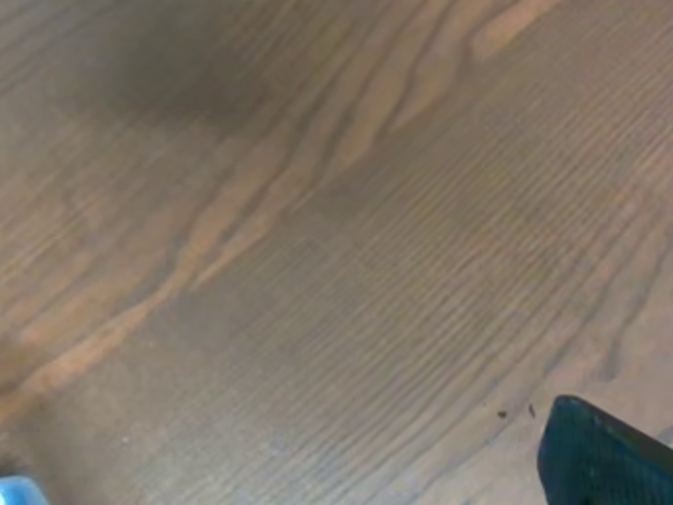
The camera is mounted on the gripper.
Along the viewing direction, how far away is pixel [571, 144], in centimetres?

39.9 centimetres

I want to know how far pixel [360, 204] is from the camera. (in centimetres)

38.9 centimetres

Depth of pixel [474, 255] from the viewer, in centimetres?

38.5 centimetres

How far away does pixel [500, 334] sit from the point where this was shot, in centimetres?

37.7 centimetres

Tell me how far into the scene pixel [518, 464] sits, measured from the camera. (in centimetres)

36.5 centimetres

Any idea how far pixel [0, 50] is from pixel [304, 312], in centimetres?

27.7 centimetres

How far does the camera sit from pixel [304, 312], in centimetres?

37.6 centimetres

